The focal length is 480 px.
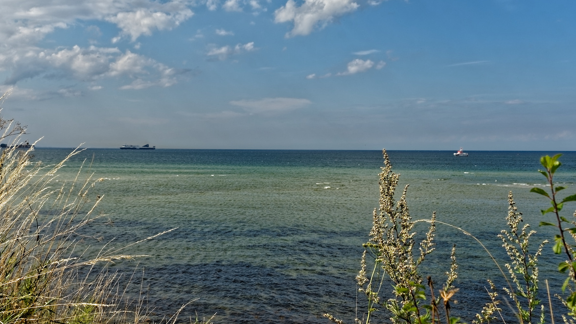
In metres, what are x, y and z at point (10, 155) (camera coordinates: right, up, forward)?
(-3.04, 0.06, 5.05)

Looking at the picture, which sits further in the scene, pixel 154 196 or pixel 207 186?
pixel 207 186

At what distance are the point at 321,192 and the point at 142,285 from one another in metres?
26.6

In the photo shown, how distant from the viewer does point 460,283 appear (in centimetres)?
1293

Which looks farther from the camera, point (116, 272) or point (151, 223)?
point (151, 223)

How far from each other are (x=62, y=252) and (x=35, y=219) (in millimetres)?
923

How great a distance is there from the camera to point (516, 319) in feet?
34.0

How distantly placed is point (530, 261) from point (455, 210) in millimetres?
24954

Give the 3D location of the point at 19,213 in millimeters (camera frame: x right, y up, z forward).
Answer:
(-2744, -525, 4742)

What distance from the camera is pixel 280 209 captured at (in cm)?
2699

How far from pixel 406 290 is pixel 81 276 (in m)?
10.7

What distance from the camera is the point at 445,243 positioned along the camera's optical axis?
17.5m

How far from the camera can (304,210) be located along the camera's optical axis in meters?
27.0

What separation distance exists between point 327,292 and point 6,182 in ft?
29.5

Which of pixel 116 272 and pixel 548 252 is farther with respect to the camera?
pixel 548 252

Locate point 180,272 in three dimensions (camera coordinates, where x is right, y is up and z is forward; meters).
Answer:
(-3.04, -3.10, 13.44)

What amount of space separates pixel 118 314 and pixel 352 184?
128 ft

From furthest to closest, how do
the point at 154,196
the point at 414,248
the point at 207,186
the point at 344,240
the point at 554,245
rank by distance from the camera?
the point at 207,186
the point at 154,196
the point at 344,240
the point at 414,248
the point at 554,245

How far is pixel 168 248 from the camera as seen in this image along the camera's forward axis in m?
16.2

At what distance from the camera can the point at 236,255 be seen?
620 inches

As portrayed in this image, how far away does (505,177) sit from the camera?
58.0m

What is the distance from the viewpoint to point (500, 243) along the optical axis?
17655 millimetres

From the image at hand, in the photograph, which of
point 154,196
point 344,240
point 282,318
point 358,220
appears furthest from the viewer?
point 154,196
